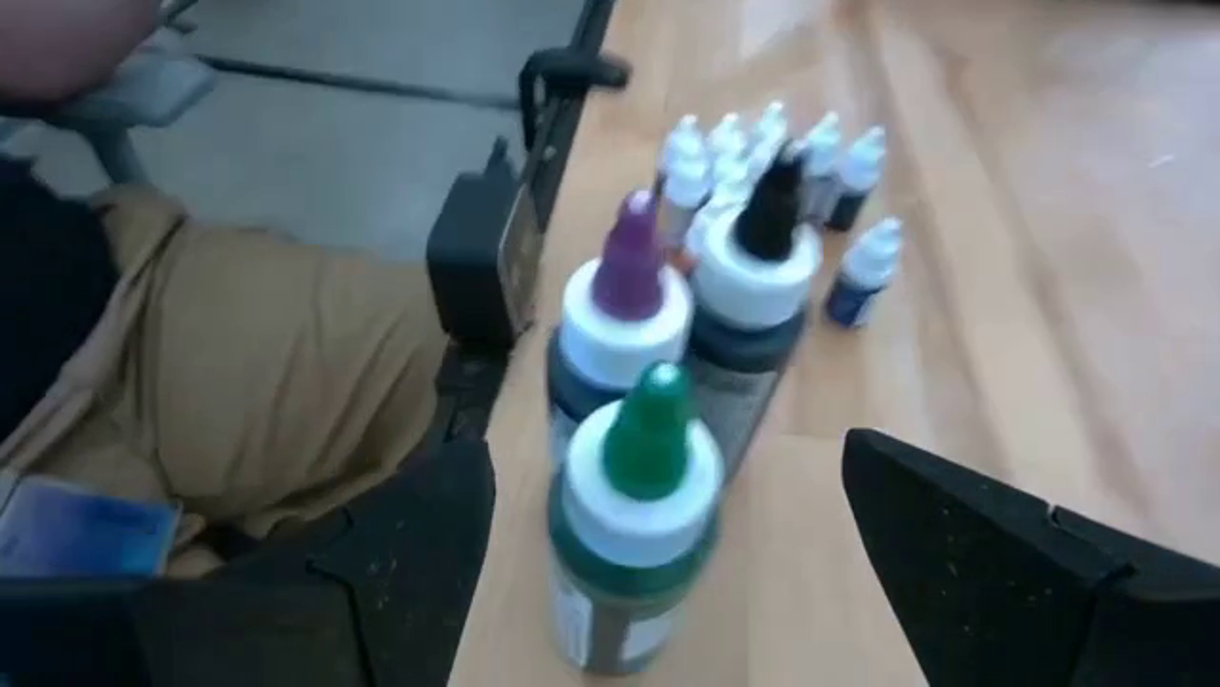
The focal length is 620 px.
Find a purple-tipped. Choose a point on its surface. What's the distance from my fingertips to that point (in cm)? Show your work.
Where the fingertips would meet: at (672, 451), depth ≈ 10.9 cm
Purple-tipped: at (620, 313), depth ≈ 12.2 cm
Forward = object depth - fingertip depth = 12.2 - 10.9 = 1.3 cm
Right of the fingertips ≈ -0.9 cm
Down from the fingertips ≈ -2.5 cm
Distance = √(forward² + right² + down²) = √(1.3² + (-0.9)² + (-2.5)²) = 3.0 cm
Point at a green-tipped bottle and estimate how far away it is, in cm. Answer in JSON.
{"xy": [639, 506], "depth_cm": 10.2}
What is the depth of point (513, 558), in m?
0.189
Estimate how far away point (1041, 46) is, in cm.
43.2
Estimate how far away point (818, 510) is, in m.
0.206
